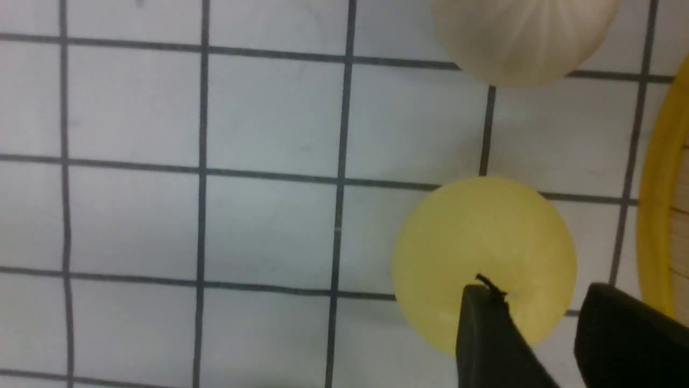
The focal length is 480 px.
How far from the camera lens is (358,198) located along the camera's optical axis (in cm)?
16.6

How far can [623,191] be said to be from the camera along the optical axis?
16.3 centimetres

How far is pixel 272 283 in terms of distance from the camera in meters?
0.17

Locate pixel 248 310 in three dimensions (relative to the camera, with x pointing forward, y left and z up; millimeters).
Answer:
(173, 35, -39)

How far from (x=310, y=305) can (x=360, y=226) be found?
34 mm

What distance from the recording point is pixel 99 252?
0.17m

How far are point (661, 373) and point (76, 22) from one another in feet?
0.61

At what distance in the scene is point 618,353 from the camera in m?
0.10

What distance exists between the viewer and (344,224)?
16.7cm

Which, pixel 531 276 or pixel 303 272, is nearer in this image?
pixel 531 276

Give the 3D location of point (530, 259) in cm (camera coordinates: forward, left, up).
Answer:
(13.3, -5.0, -1.6)

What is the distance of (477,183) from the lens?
0.14 m

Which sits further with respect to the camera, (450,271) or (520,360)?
(450,271)

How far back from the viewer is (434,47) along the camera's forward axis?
158 millimetres

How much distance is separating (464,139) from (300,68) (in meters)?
0.06

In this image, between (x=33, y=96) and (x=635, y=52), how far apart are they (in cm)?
19.8

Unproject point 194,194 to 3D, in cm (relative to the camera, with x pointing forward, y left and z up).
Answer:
(16.7, 5.2, 0.2)

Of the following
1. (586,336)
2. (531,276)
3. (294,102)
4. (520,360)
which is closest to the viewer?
(520,360)

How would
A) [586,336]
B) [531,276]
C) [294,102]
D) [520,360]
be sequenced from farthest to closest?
[294,102]
[531,276]
[586,336]
[520,360]

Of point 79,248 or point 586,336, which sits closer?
point 586,336

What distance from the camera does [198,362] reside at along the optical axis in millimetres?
176

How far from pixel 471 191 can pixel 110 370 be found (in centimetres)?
14.3

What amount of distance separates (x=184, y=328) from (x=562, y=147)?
14.4 centimetres
